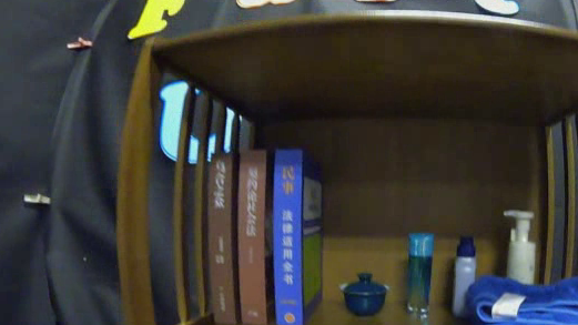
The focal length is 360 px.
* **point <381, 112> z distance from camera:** 602 millimeters
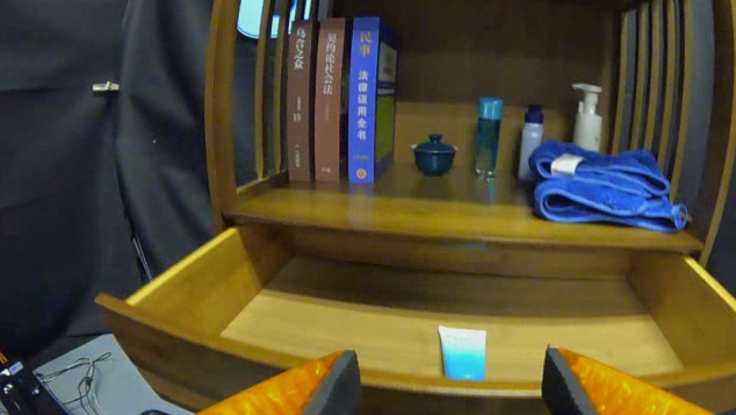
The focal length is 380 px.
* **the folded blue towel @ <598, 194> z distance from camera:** 350 millimeters
